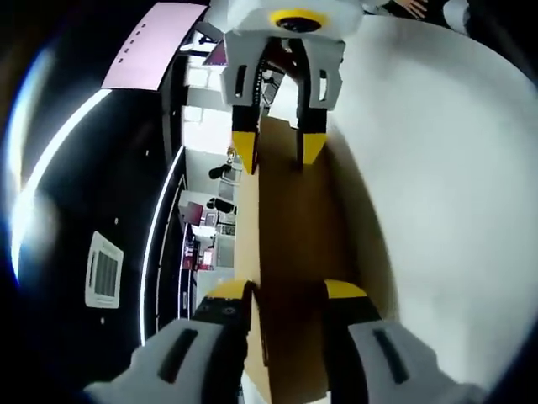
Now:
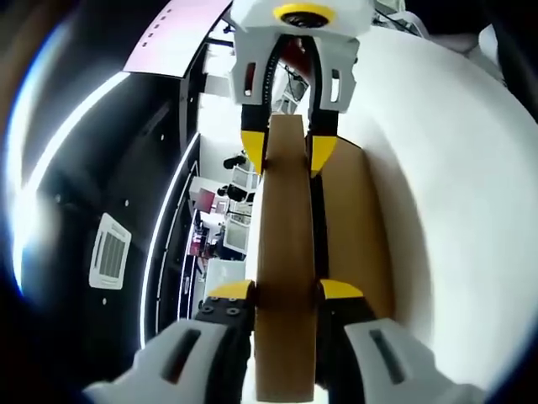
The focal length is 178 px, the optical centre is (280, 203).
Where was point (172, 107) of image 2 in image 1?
[156, 121]
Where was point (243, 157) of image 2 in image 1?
[228, 166]
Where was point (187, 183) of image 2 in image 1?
[175, 197]
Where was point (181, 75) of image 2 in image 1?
[156, 89]
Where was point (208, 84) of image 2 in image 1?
[189, 97]
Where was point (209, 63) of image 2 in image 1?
[190, 75]
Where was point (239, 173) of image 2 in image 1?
[224, 186]
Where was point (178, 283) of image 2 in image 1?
[176, 298]
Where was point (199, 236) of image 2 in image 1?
[191, 250]
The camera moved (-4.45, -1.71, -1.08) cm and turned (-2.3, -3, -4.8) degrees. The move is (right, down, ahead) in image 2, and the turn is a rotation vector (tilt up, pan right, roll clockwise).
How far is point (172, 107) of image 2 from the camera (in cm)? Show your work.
Same point in image 1: (156, 121)
Lens distortion: too large to triangulate
Estimated depth ≈ 307.4 cm
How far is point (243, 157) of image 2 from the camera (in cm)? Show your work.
Same point in image 1: (228, 166)
Lens distortion: small
With the camera's turn undone = (228, 166) rotated by (2.3, 3, 4.8) degrees = (241, 155)
Disparity in x = 241 - 243 = -2 px, too small to triangulate
Estimated depth ≈ 340.1 cm
